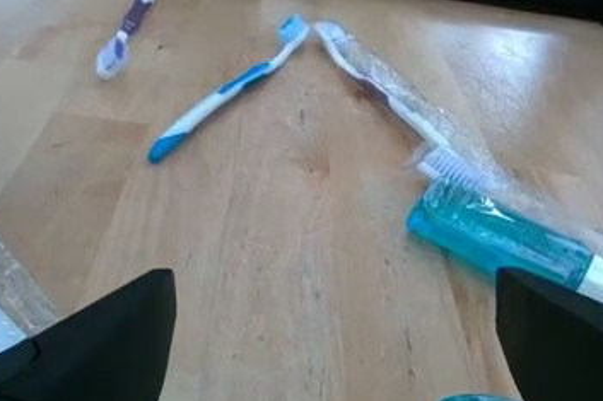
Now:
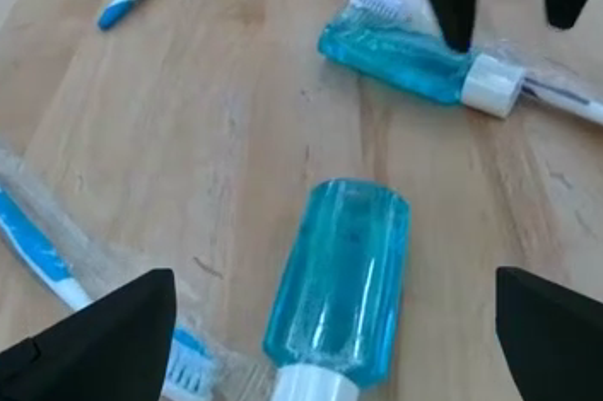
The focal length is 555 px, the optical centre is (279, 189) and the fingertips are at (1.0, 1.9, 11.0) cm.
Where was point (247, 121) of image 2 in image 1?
[333, 293]
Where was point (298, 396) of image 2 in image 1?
out of view
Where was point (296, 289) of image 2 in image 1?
out of view
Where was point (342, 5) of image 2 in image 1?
[413, 168]
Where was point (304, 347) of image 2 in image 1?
out of view
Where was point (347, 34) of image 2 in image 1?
[440, 213]
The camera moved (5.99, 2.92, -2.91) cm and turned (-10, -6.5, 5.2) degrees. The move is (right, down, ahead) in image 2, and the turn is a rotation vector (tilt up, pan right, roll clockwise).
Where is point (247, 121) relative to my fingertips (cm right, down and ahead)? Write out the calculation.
Match in image 1: (333, 293)
Lens distortion: small
With the camera's turn undone = (333, 293) rotated by (10, 6.5, -5.2) degrees = (401, 188)
Parallax in x = 401 − 247 = 154 px
Pixels from centre = 401 − 279 = 122 px
Depth = (focal length × move right − pixels from centre × move ahead) ÷ parallax = (555 × 5.99 − 122 × (-2.91)) ÷ 154 = (3324.45 − (-355.02)) ÷ 154 = 3679.47 ÷ 154 = 23.9 cm
Right of the camera = (x − centre x) × depth ÷ focal length = (247 − 279) × 23.9 ÷ 555 = -1.4 cm
Down from the camera = (y − centre y) × depth ÷ focal length = (121 − 189) × 23.9 ÷ 555 = -2.9 cm
Offset = (right, down, depth) − fingertips = (-1.4, -2.9, 23.9) − (1.0, 1.9, 11.0) = (-2.4, -4.8, 12.9) cm
Would the fingertips close on that exact spot? no
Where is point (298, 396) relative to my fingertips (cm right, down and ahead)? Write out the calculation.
Match in image 1: out of view, so can't triangulate
Depth by eye ≈ 14.0 cm
Right of the camera = (x − centre x) × depth ÷ focal length = (298 − 279) × 14.0 ÷ 555 = 0.5 cm
Down from the camera = (y − centre y) × depth ÷ focal length = (396 − 189) × 14.0 ÷ 555 = 5.2 cm
Offset = (right, down, depth) − fingertips = (0.5, 5.2, 14.0) − (1.0, 1.9, 11.0) = (-0.5, 3.3, 3.0) cm
Would the fingertips close on that exact spot? no
